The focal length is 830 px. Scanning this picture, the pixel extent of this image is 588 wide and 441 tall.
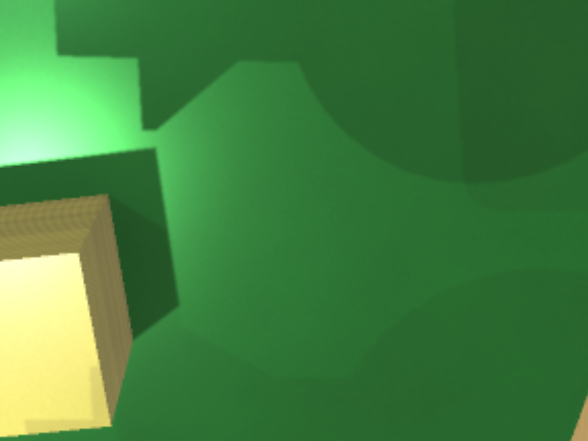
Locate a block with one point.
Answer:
(15, 319)

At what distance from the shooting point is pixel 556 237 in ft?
0.585

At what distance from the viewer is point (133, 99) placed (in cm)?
16.3

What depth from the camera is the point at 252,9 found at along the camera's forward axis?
15.9 centimetres

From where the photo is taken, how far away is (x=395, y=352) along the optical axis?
184 mm

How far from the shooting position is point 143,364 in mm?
182

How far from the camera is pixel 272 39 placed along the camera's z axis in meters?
0.161

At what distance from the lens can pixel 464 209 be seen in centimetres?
17.5
